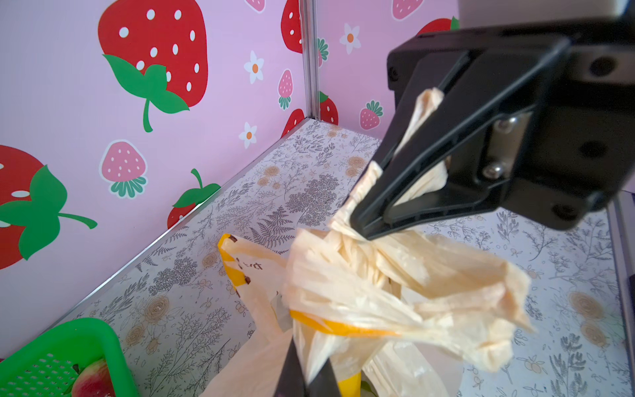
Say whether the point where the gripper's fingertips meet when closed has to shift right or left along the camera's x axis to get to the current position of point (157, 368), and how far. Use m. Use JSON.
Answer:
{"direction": "left", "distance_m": 0.217}

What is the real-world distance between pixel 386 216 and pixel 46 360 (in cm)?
42.3

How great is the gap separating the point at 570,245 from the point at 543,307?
145 millimetres

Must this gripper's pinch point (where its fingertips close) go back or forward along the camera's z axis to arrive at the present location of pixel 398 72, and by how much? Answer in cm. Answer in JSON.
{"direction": "forward", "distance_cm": 2.7}

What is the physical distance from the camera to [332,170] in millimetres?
563

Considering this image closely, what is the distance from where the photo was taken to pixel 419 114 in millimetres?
89

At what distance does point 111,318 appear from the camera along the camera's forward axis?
1.216 ft

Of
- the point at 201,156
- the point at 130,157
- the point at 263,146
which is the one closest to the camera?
the point at 130,157

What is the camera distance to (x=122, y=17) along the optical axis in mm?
326

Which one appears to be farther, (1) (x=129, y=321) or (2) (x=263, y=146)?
(2) (x=263, y=146)

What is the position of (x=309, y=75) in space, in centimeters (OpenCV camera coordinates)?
(0.5, -38.5, 68.6)

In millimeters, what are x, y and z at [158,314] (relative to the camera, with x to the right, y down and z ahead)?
(-248, 164, 369)

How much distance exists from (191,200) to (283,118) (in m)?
0.349

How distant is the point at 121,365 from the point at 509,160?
37.1cm

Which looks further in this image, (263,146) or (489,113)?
(263,146)

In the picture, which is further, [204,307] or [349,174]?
[349,174]

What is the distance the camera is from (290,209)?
1.611 ft

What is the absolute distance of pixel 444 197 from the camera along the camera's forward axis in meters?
0.105

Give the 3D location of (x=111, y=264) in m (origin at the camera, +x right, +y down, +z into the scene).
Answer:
(-0.382, 0.102, 0.431)

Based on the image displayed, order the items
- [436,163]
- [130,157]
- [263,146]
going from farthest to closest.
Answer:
[263,146]
[130,157]
[436,163]

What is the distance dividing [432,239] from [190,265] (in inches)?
17.16

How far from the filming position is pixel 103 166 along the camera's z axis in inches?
14.52

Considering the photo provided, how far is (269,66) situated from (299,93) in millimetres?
149

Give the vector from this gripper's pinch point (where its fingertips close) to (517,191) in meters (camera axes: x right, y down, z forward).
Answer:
(0.097, -0.058, 0.007)

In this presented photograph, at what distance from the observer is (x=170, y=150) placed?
447 mm

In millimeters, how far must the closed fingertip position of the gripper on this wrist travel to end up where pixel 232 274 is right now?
83

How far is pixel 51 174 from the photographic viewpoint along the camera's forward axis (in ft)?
1.062
